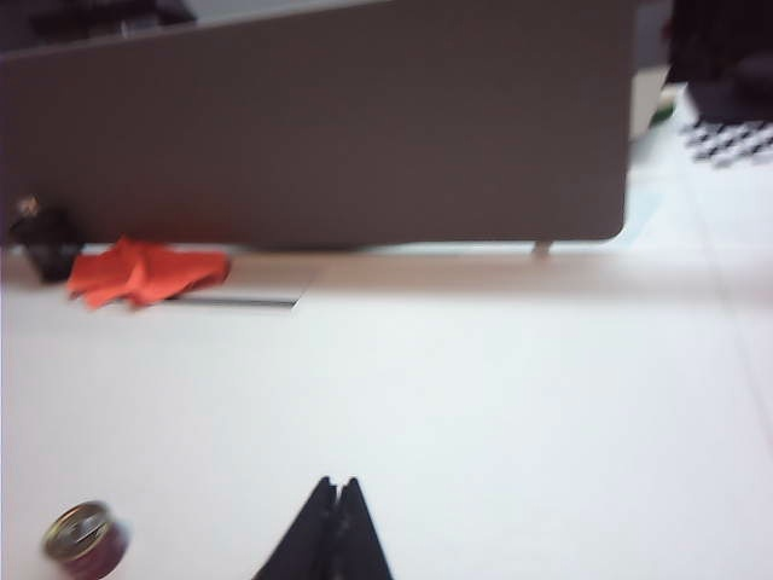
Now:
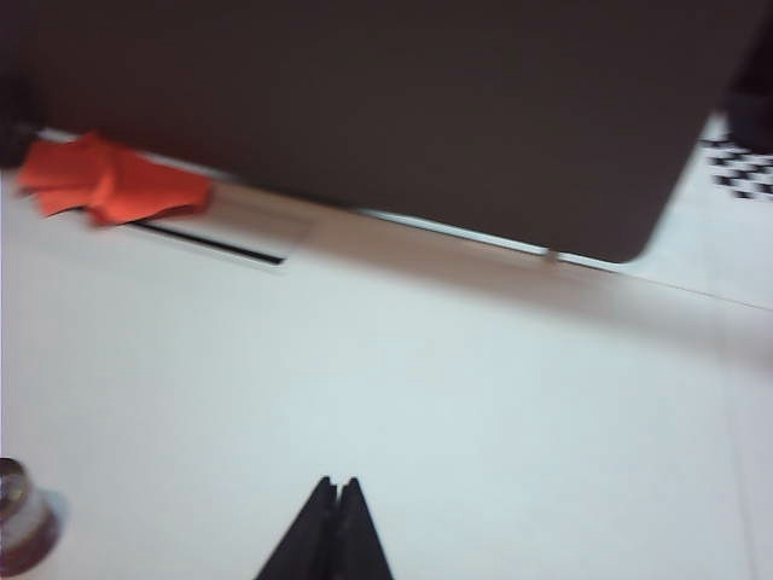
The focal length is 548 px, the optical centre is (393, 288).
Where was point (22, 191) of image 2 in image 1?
[72, 295]
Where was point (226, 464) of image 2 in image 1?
[256, 474]
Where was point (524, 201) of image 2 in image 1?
[499, 202]
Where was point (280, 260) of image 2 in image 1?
[292, 303]
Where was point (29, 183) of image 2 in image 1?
[77, 287]
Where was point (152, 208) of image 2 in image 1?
[179, 284]
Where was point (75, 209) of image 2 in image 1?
[117, 300]
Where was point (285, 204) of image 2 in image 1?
[295, 259]
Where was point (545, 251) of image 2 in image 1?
[534, 246]
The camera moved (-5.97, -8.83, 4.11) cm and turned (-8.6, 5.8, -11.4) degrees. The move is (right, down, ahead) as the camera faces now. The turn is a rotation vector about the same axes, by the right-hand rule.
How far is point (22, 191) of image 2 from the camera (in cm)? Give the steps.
Match in image 1: (72, 295)
Lens distortion: small
With the camera's turn undone = (72, 295) rotated by (8.6, -5.8, 11.4) degrees = (0, 135)
Parallax in y = 135 - 191 = -56 px
Pixels from centre = 135 - 288 = -153 px
Depth = (focal length * move down - pixels from centre * move ahead) / parallax = (548 * (-8.83) - (-153) * 4.11) / (-56) = (-4838.84 - (-628.83)) / (-56) = -4210.01 / (-56) = 75.2 cm
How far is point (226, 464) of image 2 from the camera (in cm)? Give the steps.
Match in image 1: (256, 474)
Lens distortion: small
With the camera's turn undone = (256, 474) rotated by (8.6, -5.8, 11.4) degrees = (175, 355)
Parallax in y = 355 - 464 = -109 px
Pixels from centre = 355 - 288 = 67 px
Depth = (focal length * move down - pixels from centre * move ahead) / parallax = (548 * (-8.83) - 67 * 4.11) / (-109) = (-4838.84 - 275.37) / (-109) = -5114.21 / (-109) = 46.9 cm
